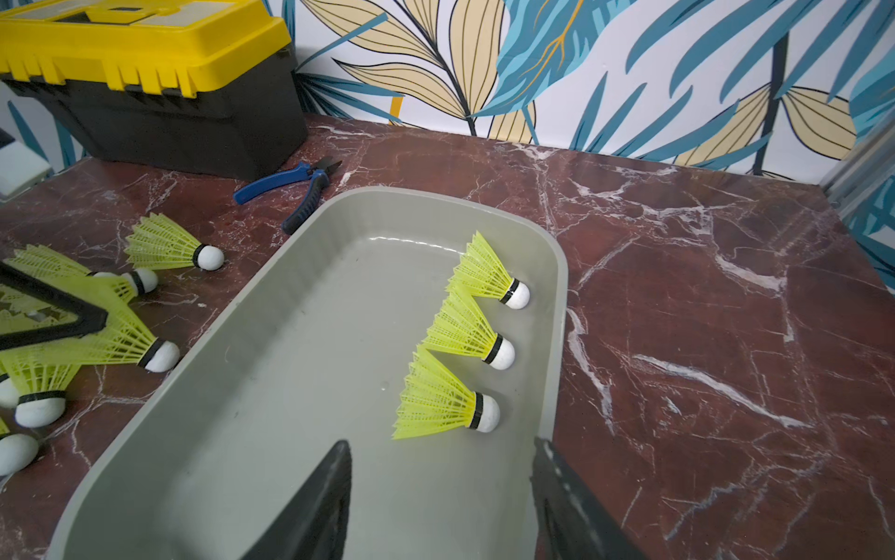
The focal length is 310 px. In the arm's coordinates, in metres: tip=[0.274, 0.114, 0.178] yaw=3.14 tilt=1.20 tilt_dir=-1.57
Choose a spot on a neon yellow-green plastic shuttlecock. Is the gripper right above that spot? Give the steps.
Neon yellow-green plastic shuttlecock: pixel (439, 407)
Spot straight below the gripper: (445, 526)
Gap right in the image ~ -0.004 m
Gap up in the image ~ 0.062 m
Image right, in the arm's axes = (cos(yaw), sin(yaw)) = (cos(3.14), sin(3.14)) = (-1.000, 0.002)
Image up, in the arm's axes = (-sin(yaw), cos(yaw)) = (-0.002, -1.000)
Move = gap right * image right + gap up * image up = -0.004 * (-1.000, 0.002) + 0.062 * (-0.002, -1.000) = (0.004, -0.062) m
Goal = tip + move = (0.274, 0.114) + (0.004, -0.062) = (0.278, 0.052) m
Length of the move = sqrt(0.004**2 + (-0.062)**2) = 0.062 m
Lined up (within 0.02 m)? 0.062 >= 0.02, so no
